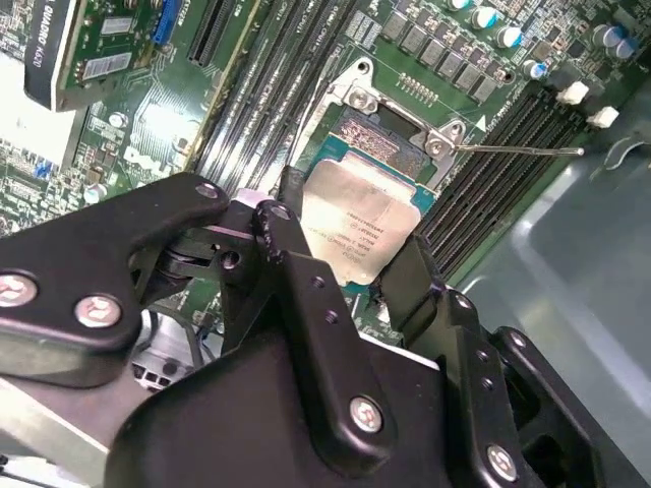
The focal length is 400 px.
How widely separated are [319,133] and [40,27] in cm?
12.0

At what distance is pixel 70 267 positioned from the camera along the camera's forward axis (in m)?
0.064

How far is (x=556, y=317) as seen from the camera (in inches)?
7.05

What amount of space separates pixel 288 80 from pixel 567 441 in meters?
0.175

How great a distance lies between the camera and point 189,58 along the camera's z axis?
0.593 feet

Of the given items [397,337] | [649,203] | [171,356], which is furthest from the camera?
[171,356]

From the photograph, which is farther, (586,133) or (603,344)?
(586,133)

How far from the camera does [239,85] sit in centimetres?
19.2

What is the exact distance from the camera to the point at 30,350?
5.3 cm

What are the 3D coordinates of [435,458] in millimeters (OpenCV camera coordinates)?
(19, 37, 69)

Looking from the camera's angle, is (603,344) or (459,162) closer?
(603,344)

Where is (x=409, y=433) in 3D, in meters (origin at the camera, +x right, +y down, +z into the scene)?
(0.015, 0.034, 0.071)

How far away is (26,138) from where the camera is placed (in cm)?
20.0

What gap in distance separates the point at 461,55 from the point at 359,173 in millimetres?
95

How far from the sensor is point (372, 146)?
8.03 inches

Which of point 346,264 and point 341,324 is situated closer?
point 341,324

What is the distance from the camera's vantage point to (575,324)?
0.556ft

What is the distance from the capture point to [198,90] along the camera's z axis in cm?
19.6

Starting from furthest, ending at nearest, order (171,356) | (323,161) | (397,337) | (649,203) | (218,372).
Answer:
(171,356)
(397,337)
(649,203)
(323,161)
(218,372)

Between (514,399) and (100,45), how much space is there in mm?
169

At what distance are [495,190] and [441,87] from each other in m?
0.063

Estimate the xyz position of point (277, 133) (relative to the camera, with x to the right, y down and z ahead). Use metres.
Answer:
(-0.024, -0.055, 0.204)

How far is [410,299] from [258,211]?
5.8 centimetres
